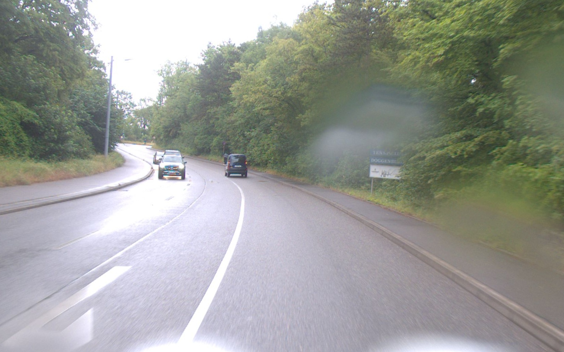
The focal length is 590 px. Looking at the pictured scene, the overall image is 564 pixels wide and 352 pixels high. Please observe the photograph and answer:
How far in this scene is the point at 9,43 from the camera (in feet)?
136

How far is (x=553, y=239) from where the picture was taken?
1075cm

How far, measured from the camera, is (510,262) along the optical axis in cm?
888

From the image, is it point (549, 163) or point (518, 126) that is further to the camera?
point (518, 126)

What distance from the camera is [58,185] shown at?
87.3 ft

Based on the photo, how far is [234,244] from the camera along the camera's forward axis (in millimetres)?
11155

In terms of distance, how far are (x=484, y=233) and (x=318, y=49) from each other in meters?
27.0

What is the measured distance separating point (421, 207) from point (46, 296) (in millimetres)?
12924

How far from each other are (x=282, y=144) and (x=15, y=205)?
117ft

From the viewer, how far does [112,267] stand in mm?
8783

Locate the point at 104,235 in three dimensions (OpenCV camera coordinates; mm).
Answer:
(-3597, 1147, 12193)

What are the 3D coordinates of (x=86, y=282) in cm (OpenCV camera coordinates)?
(-249, 129, 769)

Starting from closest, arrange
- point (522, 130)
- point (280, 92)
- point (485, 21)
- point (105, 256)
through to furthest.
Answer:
point (105, 256) < point (522, 130) < point (485, 21) < point (280, 92)

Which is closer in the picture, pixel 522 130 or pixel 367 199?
pixel 522 130

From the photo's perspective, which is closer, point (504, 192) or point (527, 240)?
point (527, 240)

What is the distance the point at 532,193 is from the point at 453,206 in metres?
5.49

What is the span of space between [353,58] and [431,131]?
52.3 feet

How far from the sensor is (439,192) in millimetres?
14760

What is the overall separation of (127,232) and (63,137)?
23.1m

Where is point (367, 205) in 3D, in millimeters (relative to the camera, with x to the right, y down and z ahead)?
(2892, 958, 20003)

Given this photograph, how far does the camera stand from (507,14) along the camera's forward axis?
11.9 m

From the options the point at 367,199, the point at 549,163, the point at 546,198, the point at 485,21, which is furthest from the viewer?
the point at 367,199

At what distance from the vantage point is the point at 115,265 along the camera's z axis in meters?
8.98
